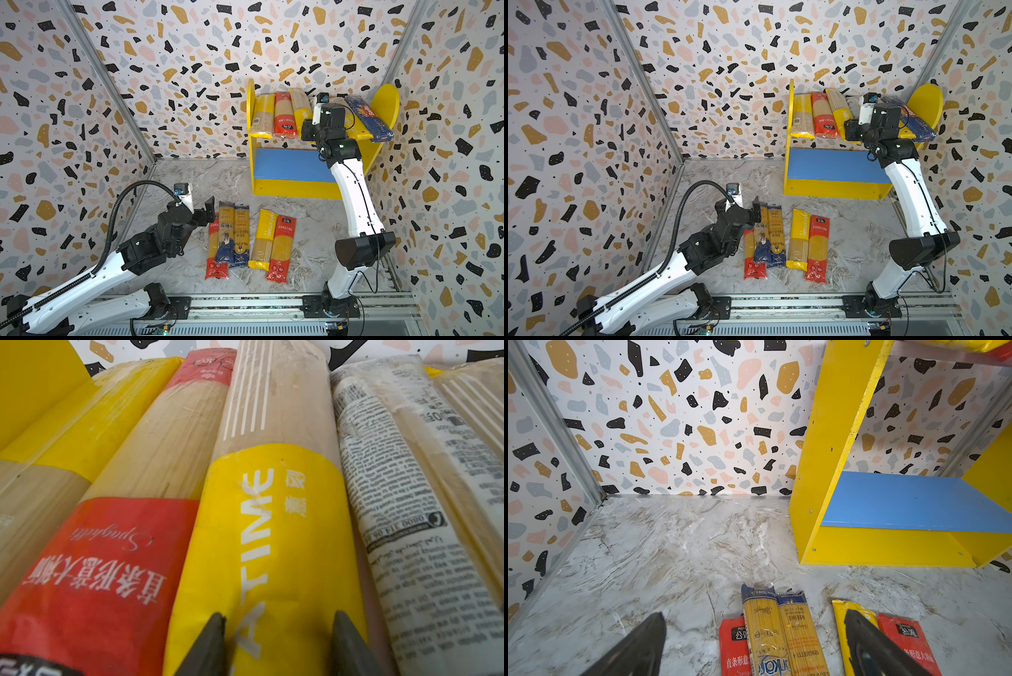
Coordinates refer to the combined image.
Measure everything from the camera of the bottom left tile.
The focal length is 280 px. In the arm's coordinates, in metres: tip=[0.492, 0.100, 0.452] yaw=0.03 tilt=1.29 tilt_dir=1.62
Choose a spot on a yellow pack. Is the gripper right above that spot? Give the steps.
Yellow pack: at (265, 532)
Going straight down, the gripper lands at: (276, 627)
Offset right in the image ≈ -0.002 m
Offset up in the image ≈ 0.023 m
Image right, in the arm's axes = (cos(yaw), sin(yaw)) = (cos(0.03), sin(0.03)) = (1.000, 0.030)
Image up, in the arm's axes = (-sin(yaw), cos(yaw)) = (-0.030, 1.000)
Move = offset right * image right + offset up * image up = -0.002 * (1.000, 0.030) + 0.023 * (-0.030, 1.000) = (-0.003, 0.023) m
Goal = tip + move = (0.492, 0.100) + (-0.003, 0.023) = (0.489, 0.123) m
Distance to move = sqrt((-0.003)^2 + 0.023^2) = 0.023 m
Lined up (within 0.02 m)? 0.023 >= 0.02, so no
